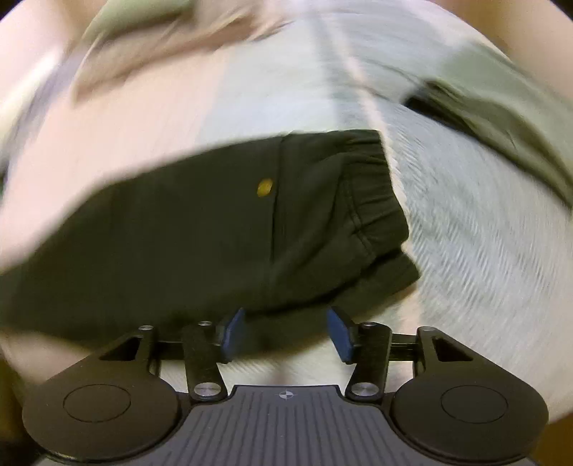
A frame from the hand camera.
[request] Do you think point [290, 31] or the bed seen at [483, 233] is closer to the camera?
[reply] The bed seen at [483, 233].
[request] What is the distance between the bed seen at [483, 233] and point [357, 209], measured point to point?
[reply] 15.0 centimeters.
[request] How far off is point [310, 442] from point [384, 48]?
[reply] 65.8 centimeters.
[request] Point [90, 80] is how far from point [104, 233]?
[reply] 75.9 centimeters.
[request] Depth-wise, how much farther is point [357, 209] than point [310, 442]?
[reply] 19.9 centimeters.
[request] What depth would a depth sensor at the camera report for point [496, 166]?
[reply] 26.8 centimeters.
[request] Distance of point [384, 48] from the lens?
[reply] 43.9 centimeters.
